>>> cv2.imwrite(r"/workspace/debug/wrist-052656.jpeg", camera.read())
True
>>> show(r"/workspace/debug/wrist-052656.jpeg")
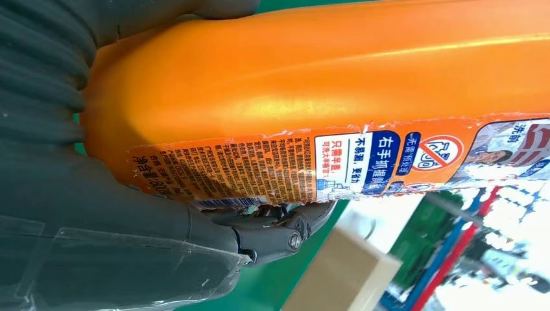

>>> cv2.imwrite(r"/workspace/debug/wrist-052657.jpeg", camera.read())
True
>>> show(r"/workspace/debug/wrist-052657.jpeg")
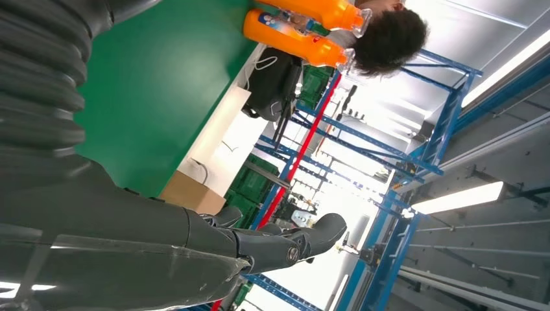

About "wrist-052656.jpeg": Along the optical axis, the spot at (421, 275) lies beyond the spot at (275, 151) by 55.9 inches.
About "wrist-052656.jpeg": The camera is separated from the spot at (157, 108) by 3.9 inches.
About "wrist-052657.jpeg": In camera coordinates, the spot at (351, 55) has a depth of 25.3 inches.
